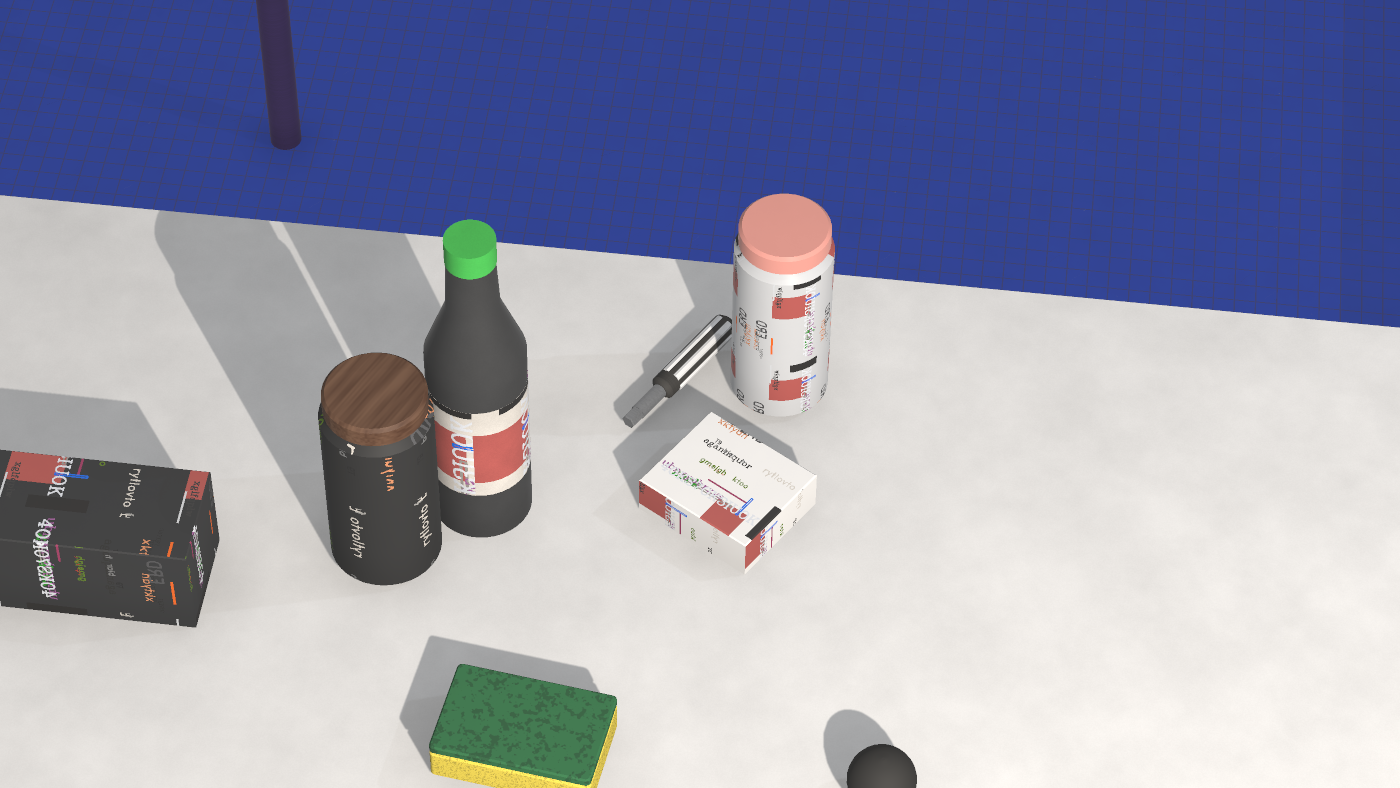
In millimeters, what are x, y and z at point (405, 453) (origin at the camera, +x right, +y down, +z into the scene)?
(-168, 34, 2190)

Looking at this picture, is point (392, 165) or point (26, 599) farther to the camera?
point (392, 165)

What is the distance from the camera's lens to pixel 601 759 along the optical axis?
218.3cm

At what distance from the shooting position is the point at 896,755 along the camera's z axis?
7.085 ft

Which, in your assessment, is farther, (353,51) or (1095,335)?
(353,51)

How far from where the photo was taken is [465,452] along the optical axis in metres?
2.246

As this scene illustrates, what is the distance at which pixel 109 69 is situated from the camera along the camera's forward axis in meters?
3.529

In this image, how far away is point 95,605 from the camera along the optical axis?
2.255 m

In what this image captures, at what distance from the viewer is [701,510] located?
2285 millimetres

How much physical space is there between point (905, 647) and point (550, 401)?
0.932 ft

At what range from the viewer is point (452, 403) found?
2.216 metres

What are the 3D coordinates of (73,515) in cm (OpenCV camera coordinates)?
(-36.4, 7.1, 223.0)

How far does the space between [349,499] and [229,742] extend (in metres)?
0.155

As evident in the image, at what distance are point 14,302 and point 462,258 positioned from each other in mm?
414

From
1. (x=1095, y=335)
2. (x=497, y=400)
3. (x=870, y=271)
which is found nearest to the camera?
(x=497, y=400)

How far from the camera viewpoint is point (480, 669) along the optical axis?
7.242 feet

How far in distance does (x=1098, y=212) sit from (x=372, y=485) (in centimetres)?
135.5
